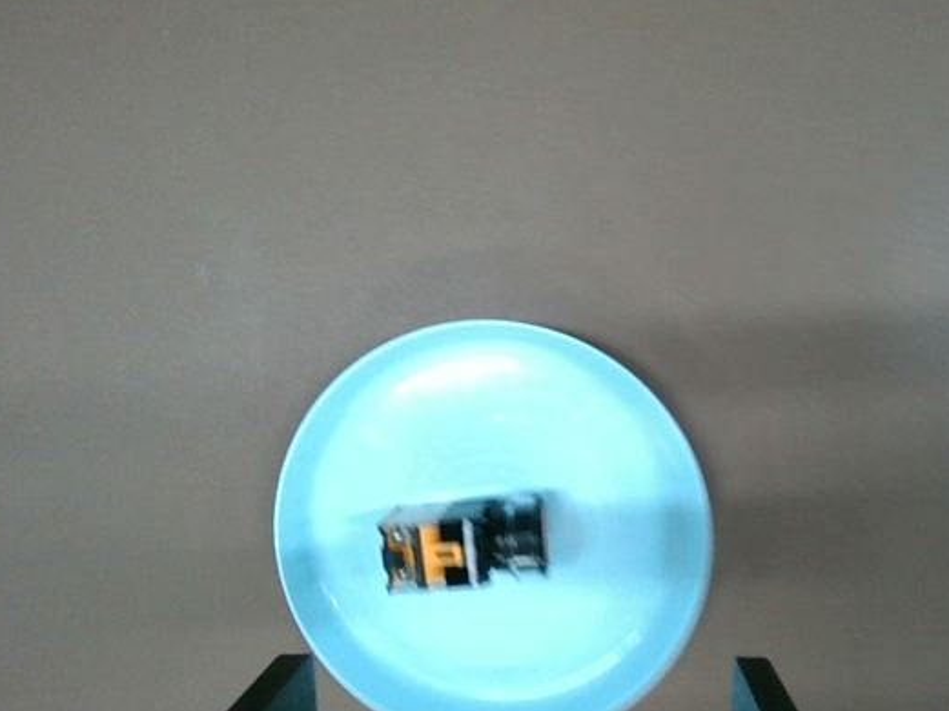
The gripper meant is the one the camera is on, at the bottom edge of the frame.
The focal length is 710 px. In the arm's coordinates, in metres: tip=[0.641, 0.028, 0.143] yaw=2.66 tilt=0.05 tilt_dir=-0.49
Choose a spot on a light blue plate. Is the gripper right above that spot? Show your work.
Light blue plate: pixel (509, 394)
Spot straight below the gripper: (561, 542)
Error right in the picture: about -0.020 m
Error up in the picture: about 0.065 m
Picture right, in the arm's axes = (cos(yaw), sin(yaw)) = (cos(2.66), sin(2.66)) = (-0.886, 0.463)
Picture up, in the arm's axes = (-sin(yaw), cos(yaw)) = (-0.463, -0.886)
Move = error right * picture right + error up * picture up = -0.020 * (-0.886, 0.463) + 0.065 * (-0.463, -0.886) = (-0.012, -0.067) m
New position = tip + move = (0.641, 0.028) + (-0.012, -0.067) = (0.629, -0.039) m
Distance to move = sqrt((-0.012)^2 + (-0.067)^2) = 0.068 m
Lined up (within 0.02 m)? 0.068 >= 0.02, so no
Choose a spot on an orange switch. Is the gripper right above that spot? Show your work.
Orange switch: pixel (465, 546)
Spot straight below the gripper: (561, 542)
Error right in the picture: about -0.036 m
Error up in the picture: about 0.007 m
Picture right, in the arm's axes = (cos(yaw), sin(yaw)) = (cos(2.66), sin(2.66)) = (-0.886, 0.463)
Picture up, in the arm's axes = (-sin(yaw), cos(yaw)) = (-0.463, -0.886)
Move = error right * picture right + error up * picture up = -0.036 * (-0.886, 0.463) + 0.007 * (-0.463, -0.886) = (0.029, -0.023) m
New position = tip + move = (0.641, 0.028) + (0.029, -0.023) = (0.670, 0.005) m
Distance to move = sqrt(0.029^2 + (-0.023)^2) = 0.037 m
Lined up (within 0.02 m)? 0.037 >= 0.02, so no
